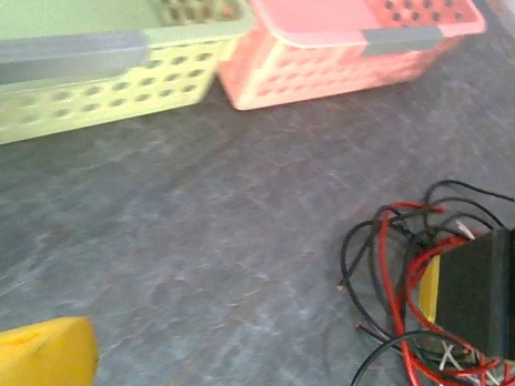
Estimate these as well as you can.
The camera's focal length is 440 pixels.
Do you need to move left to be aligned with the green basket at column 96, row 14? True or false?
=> True
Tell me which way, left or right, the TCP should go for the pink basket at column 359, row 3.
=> My answer: right.
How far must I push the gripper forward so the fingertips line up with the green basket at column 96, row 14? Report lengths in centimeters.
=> 23.3 centimeters in the pointing direction.
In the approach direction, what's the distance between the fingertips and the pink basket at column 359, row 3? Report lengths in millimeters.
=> 388 millimeters more.
